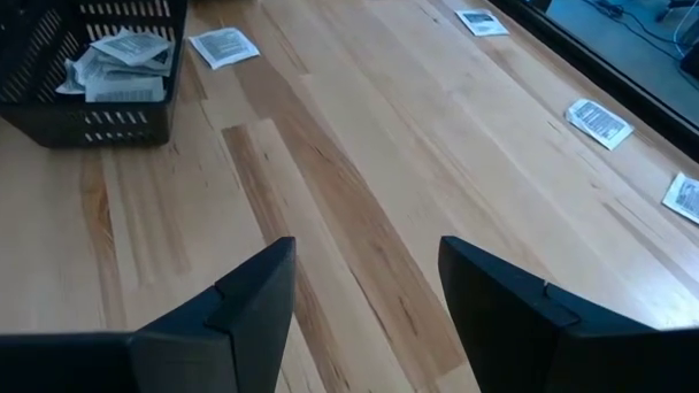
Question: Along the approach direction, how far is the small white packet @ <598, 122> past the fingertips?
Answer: 10.9 in

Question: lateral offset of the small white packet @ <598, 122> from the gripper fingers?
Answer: Right 9.8 in

